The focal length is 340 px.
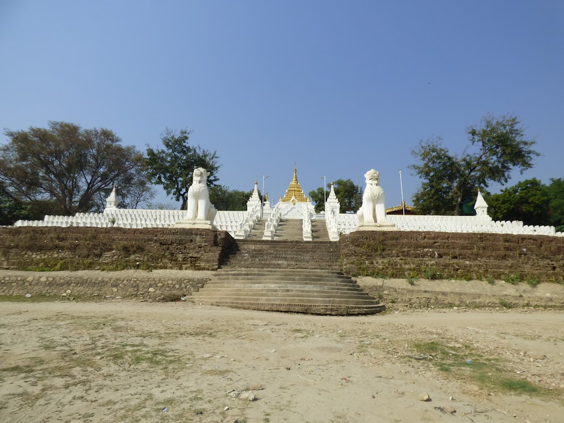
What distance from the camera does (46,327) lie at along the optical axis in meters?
5.25

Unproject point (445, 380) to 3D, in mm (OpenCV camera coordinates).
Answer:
(1733, 1787, 3619)

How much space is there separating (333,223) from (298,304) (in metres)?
9.17

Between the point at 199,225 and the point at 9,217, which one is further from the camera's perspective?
the point at 9,217

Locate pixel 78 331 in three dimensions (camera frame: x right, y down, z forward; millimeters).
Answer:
(-2989, 1765, 5008)

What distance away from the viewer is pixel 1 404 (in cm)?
277

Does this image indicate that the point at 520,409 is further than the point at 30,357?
No

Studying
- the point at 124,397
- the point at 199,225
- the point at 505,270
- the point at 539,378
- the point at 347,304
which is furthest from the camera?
the point at 199,225

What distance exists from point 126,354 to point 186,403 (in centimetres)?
156

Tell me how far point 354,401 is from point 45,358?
11.1ft

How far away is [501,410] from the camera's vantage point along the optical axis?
2955 millimetres

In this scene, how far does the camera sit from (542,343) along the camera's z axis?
5.23 meters

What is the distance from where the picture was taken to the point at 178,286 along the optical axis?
348 inches

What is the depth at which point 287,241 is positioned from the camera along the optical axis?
12.1 metres

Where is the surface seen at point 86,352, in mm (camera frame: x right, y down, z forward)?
(-2355, 1693, 4105)

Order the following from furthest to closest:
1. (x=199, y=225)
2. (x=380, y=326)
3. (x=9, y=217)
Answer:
1. (x=9, y=217)
2. (x=199, y=225)
3. (x=380, y=326)

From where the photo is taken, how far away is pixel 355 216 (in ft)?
67.3

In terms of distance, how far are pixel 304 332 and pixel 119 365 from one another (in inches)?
110

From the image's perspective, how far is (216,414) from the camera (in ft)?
9.04

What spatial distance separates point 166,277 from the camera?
9.06 m

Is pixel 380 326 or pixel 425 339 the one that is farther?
pixel 380 326

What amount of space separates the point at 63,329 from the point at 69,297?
3820 mm

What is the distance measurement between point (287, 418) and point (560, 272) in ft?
33.9
